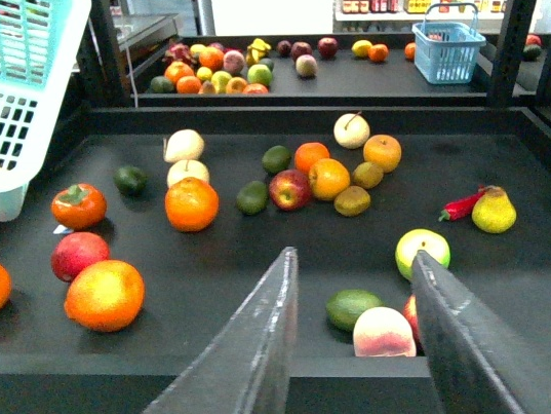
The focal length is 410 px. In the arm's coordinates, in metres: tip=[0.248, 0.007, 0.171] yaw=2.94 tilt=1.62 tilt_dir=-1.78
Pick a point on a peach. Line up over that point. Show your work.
Peach: at (382, 331)
Where the gripper would land: below the picture
Gap right in the picture ≈ 0.061 m
Gap up in the picture ≈ 0.276 m
Picture right, in the arm's axes = (cos(yaw), sin(yaw)) = (cos(2.94), sin(2.94)) = (-0.980, 0.200)
Picture up, in the arm's axes = (-sin(yaw), cos(yaw)) = (-0.200, -0.980)
Move = gap right × picture right + gap up × picture up = 0.061 × (-0.980, 0.200) + 0.276 × (-0.200, -0.980) = (-0.115, -0.258) m
New position = tip + move = (0.248, 0.007) + (-0.115, -0.258) = (0.133, -0.251) m
Distance to move = √((-0.115)² + (-0.258)²) = 0.282 m
Lined up already (within 0.02 m)? 0.282 ≥ 0.02, so no
